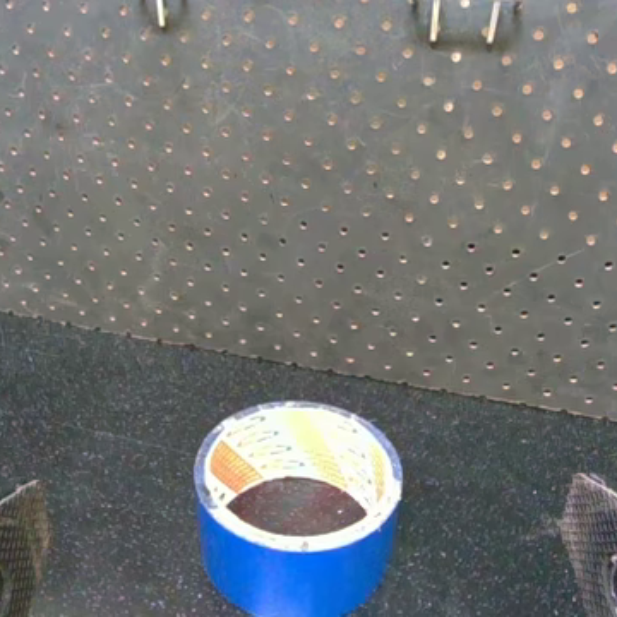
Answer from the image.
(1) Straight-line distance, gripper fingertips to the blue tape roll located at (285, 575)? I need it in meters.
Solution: about 0.143 m
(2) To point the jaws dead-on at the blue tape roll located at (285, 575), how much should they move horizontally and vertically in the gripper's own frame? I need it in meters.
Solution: left by 0.010 m, down by 0.122 m
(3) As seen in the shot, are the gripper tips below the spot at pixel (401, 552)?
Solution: no
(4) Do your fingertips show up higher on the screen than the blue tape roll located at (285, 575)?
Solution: yes
